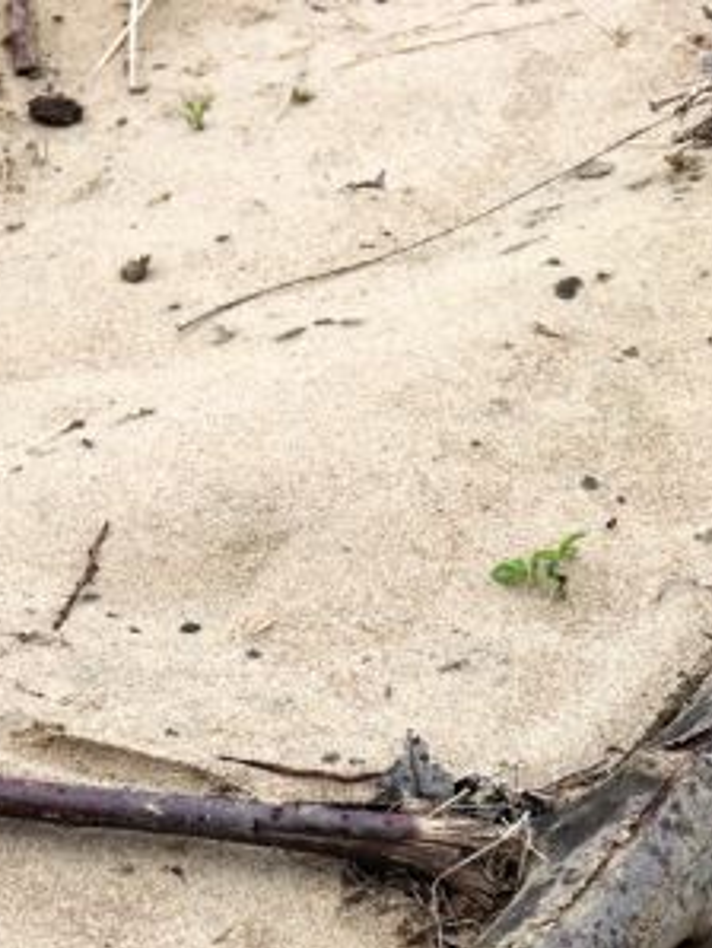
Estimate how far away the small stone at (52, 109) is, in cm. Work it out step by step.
Edges: (26, 110), (85, 110)
Real span ≈ 13.6 cm
Apparent span = 85 - 26 = 59 px
Focal length ≈ 2240 px
Distance from the camera = focal length * real span / apparent span = 2240 * 13.6 / 59 = 516.3 cm
